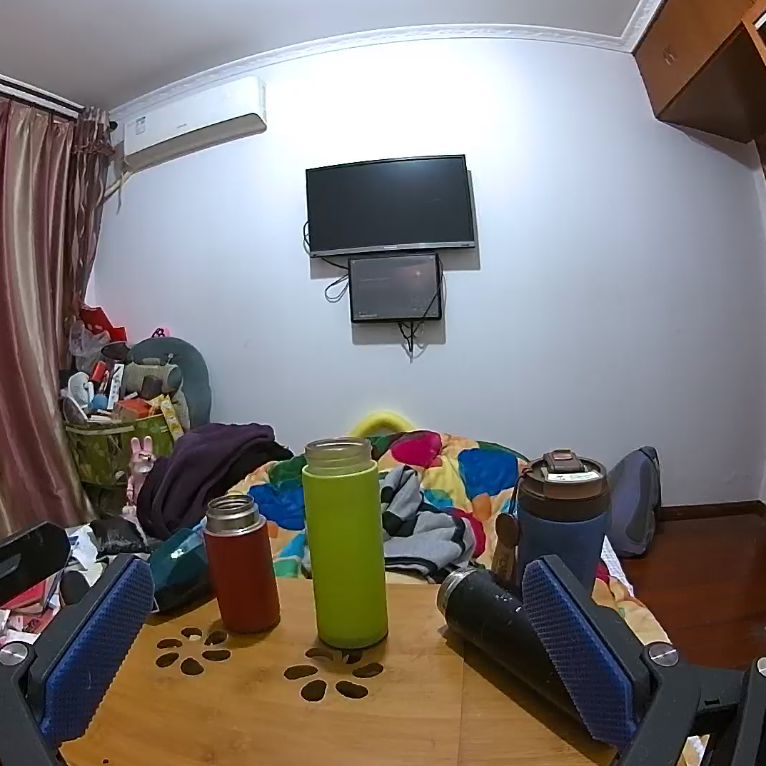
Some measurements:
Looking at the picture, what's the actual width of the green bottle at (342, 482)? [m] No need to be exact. 0.06 meters
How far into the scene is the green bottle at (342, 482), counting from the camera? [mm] 332 millimeters
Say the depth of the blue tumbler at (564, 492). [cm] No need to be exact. 30 centimeters
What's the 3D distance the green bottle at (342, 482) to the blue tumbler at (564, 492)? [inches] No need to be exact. 7 inches
